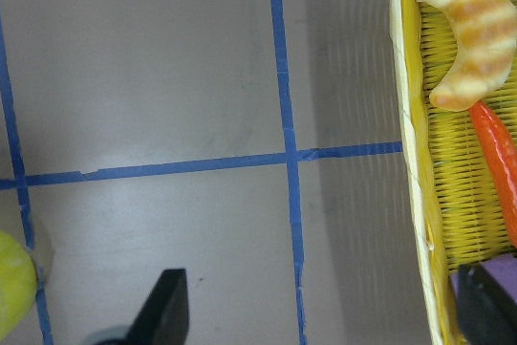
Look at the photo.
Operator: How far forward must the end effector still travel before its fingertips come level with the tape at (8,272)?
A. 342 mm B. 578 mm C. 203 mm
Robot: C.
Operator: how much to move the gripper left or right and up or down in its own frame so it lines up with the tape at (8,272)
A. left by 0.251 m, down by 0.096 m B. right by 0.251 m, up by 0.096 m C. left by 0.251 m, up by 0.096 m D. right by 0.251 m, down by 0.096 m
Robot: A.
